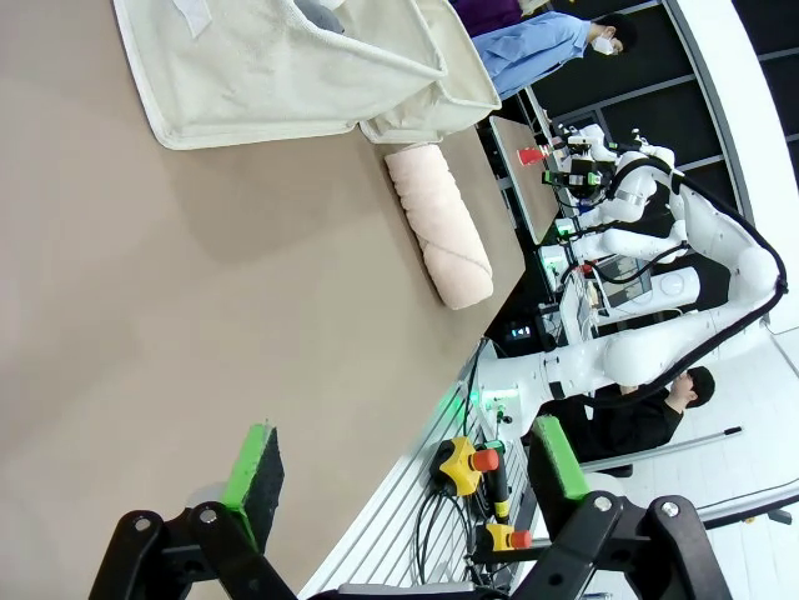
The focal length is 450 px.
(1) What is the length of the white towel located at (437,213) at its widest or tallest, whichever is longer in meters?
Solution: Tip to tip, the white towel located at (437,213) measures about 0.209 m.
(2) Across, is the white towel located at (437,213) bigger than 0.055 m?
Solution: yes
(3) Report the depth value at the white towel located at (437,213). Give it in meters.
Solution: Looking through the camera, the white towel located at (437,213) is about 0.544 m away.
